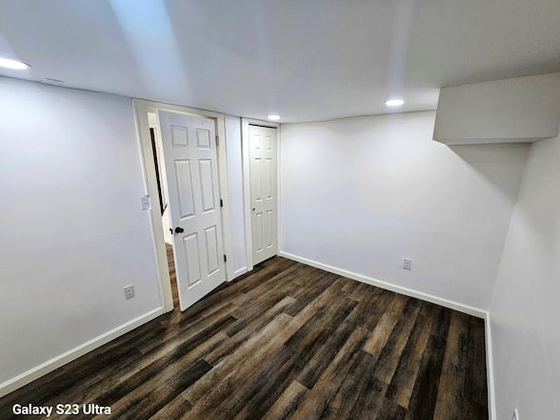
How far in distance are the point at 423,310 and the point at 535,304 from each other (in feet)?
4.97

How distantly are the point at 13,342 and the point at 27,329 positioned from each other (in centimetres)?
10

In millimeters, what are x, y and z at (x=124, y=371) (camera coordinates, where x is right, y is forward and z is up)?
(-1195, 1875, -1251)

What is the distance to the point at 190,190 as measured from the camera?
2.60 metres

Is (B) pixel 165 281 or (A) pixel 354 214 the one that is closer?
(B) pixel 165 281

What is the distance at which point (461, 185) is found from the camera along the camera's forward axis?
7.68 ft

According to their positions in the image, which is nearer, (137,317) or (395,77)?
(395,77)

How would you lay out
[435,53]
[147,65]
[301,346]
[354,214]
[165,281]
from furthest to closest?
[354,214] > [165,281] > [301,346] > [147,65] > [435,53]

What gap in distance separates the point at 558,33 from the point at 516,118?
2.19ft

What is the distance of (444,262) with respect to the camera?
100 inches

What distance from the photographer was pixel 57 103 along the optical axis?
1.77 meters

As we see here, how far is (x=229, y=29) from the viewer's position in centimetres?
90

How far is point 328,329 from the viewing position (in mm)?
2304

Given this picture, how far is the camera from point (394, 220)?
2810mm

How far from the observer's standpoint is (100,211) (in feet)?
6.66

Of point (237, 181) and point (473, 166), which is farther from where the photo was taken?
point (237, 181)

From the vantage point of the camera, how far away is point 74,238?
192 centimetres

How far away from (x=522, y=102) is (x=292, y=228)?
2.87m

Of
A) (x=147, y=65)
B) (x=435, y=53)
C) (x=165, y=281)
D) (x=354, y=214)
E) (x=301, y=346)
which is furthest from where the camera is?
(x=354, y=214)

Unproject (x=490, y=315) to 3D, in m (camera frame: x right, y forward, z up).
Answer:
(2.03, 2.23, -1.02)

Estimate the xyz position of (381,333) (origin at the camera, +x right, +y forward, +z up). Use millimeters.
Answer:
(966, 2230, -1179)

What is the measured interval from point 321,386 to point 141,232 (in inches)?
78.5

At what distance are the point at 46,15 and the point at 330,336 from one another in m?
2.58
